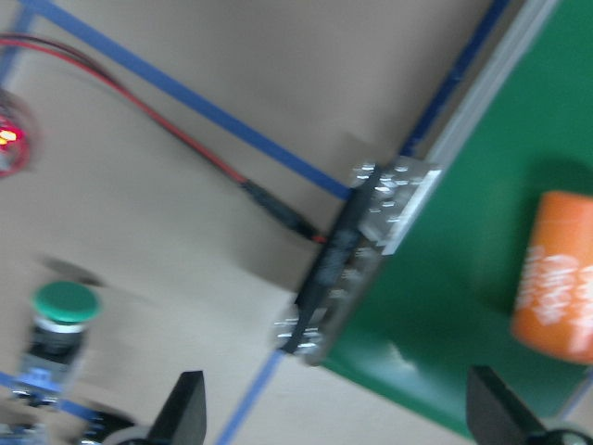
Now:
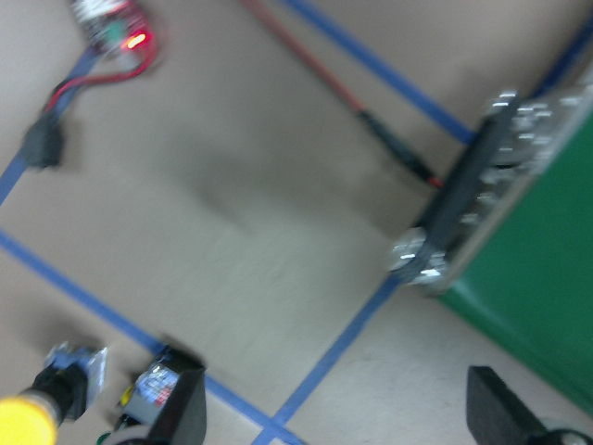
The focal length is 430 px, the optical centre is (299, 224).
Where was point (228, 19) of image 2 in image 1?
[97, 109]
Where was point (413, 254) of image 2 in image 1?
[289, 333]
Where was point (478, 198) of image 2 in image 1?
[344, 273]
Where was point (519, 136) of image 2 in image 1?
[382, 204]
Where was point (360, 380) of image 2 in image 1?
[277, 414]
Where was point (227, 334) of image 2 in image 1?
[149, 394]
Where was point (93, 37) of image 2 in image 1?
out of view
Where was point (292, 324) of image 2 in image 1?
[208, 378]
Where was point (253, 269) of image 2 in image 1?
[163, 335]
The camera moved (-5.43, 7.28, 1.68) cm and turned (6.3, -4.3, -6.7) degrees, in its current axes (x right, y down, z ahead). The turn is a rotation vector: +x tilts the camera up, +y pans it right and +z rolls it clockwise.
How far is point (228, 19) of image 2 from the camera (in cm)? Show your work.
Same point in image 1: (97, 109)
Lens distortion: small
With the camera's turn undone = (97, 109) rotated by (-6.3, 4.3, 6.7) degrees = (151, 141)
Disparity in y = 141 - 19 = 122 px
Pixels from centre = 141 - 224 = -83 px
Depth = (focal length * move down - pixels from centre * move ahead) / disparity = (430 * 7.28 - (-83) * 1.68) / 122 = (3130.4 - (-139.44)) / 122 = 3269.84 / 122 = 26.8 cm
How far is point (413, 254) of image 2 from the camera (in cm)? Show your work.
Same point in image 1: (289, 333)
Lens distortion: small
With the camera's turn undone = (289, 333) rotated by (-6.3, 4.3, 6.7) degrees = (306, 385)
Disparity in y = 385 - 254 = 131 px
Pixels from centre = 385 - 224 = 161 px
Depth = (focal length * move down - pixels from centre * move ahead) / disparity = (430 * 7.28 - 161 * 1.68) / 131 = (3130.4 - 270.48) / 131 = 2859.92 / 131 = 21.8 cm
